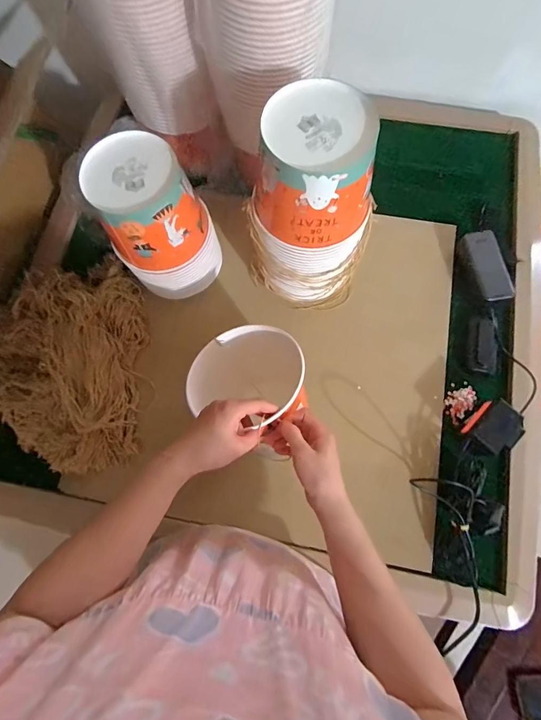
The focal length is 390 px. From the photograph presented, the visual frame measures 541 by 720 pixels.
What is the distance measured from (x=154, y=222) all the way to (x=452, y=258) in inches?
20.70

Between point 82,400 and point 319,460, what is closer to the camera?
point 319,460

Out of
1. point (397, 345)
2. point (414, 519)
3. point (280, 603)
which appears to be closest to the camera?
point (280, 603)

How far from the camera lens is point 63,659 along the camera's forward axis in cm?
27.9

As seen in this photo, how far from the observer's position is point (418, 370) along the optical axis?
0.657m

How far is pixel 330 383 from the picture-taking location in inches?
26.75

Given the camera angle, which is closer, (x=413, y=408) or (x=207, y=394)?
(x=207, y=394)

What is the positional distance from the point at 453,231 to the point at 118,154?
58.6 cm

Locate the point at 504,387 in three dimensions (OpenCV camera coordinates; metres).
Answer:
(0.384, 0.043, 0.636)

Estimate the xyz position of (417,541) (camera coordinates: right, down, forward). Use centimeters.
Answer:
(22.3, 27.4, 60.2)

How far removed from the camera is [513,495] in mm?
609

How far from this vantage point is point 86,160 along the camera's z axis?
0.501 m

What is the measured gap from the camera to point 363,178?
0.433m

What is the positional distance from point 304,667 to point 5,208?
81.2 cm

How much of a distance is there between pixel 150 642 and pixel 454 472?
1.554ft

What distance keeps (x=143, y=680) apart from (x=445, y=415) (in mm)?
552

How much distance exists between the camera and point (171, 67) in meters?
0.544

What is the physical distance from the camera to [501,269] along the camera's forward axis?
0.660m

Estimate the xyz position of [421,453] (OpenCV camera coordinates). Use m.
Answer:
(0.244, 0.149, 0.634)

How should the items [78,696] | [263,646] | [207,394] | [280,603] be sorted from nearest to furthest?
[78,696], [263,646], [280,603], [207,394]

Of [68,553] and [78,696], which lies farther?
[68,553]

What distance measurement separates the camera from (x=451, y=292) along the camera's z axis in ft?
2.318

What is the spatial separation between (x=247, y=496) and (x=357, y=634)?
26.8cm
